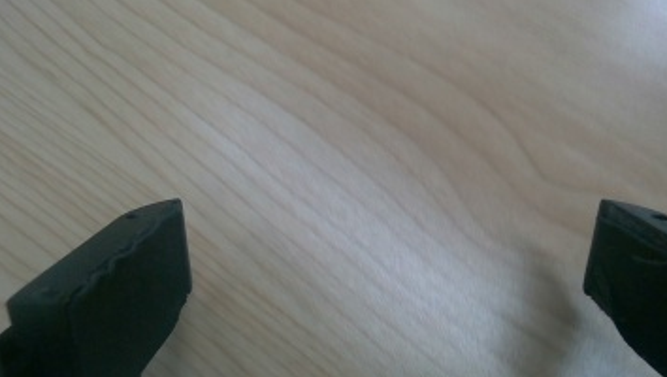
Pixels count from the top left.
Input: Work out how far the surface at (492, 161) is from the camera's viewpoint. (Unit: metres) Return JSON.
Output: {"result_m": 0.117}
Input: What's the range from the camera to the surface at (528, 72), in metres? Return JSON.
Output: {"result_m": 0.130}
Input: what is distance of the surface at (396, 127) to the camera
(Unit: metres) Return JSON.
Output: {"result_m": 0.123}
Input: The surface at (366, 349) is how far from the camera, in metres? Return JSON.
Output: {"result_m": 0.097}
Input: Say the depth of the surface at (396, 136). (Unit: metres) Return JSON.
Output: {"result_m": 0.121}
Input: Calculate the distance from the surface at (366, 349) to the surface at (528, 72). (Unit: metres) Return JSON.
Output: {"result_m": 0.100}
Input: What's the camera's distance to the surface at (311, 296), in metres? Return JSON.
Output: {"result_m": 0.102}
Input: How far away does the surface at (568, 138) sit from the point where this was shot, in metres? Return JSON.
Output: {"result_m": 0.119}
